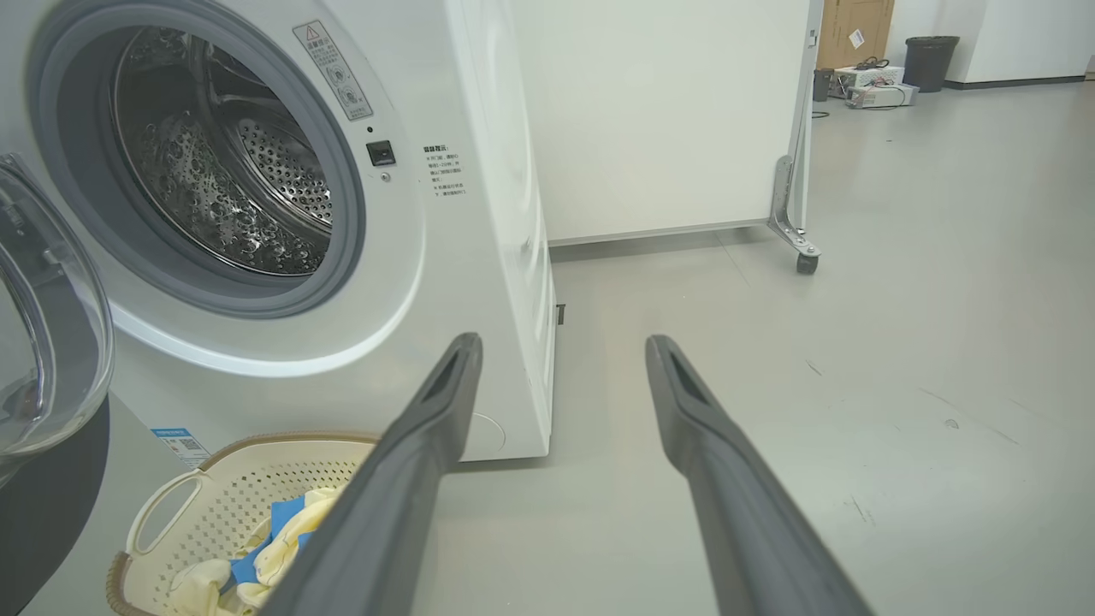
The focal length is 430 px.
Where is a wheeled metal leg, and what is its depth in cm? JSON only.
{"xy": [781, 225], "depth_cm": 101.0}
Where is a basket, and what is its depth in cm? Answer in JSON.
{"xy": [271, 467], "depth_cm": 54.7}
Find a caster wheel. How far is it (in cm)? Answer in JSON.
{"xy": [807, 262], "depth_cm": 91.0}
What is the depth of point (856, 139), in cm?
168.6
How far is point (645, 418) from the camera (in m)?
0.652
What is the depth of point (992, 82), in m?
2.291
